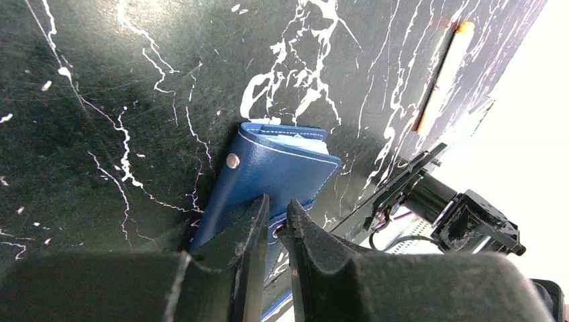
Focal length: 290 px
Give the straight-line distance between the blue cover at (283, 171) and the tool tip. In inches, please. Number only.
0.6
